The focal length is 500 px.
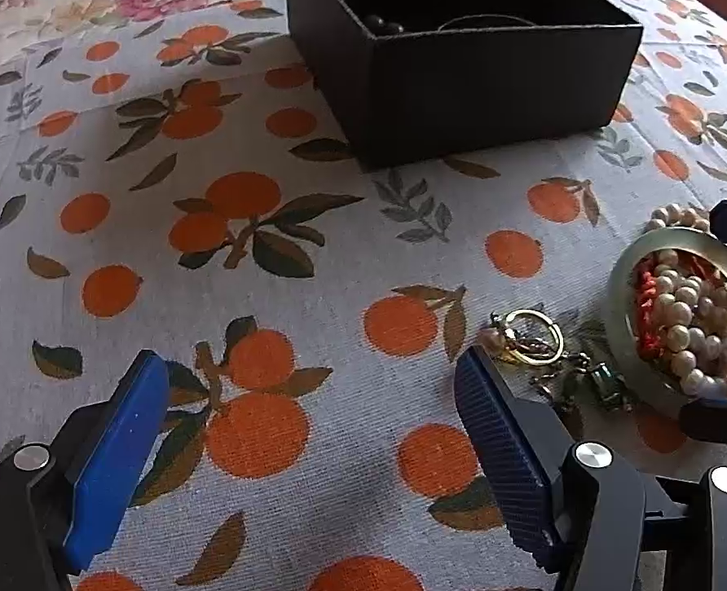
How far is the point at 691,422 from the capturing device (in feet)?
0.38

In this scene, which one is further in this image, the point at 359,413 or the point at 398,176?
the point at 398,176

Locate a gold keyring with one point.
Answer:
[532, 338]

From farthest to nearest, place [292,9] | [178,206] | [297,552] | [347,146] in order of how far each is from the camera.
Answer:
[292,9] > [347,146] > [178,206] > [297,552]

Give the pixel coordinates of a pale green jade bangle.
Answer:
[624, 273]

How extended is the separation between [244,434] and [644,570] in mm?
119

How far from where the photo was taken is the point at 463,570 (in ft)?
0.36

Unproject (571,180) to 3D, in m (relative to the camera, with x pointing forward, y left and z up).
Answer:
(0.190, -0.086, 0.044)

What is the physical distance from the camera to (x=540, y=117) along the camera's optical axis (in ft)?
0.62

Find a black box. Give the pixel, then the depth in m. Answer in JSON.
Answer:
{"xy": [478, 81], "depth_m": 0.163}

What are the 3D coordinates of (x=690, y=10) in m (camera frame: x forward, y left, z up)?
(0.337, -0.316, 0.247)

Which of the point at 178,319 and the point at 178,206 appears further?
the point at 178,206

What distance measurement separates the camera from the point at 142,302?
14.9 cm

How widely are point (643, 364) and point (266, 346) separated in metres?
0.11

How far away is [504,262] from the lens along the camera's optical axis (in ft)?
0.54

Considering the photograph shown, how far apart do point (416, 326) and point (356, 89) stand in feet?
0.28

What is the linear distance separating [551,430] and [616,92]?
0.17 metres

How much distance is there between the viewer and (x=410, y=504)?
0.12m

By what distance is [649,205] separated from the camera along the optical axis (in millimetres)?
185

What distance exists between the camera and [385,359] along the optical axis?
0.14 metres
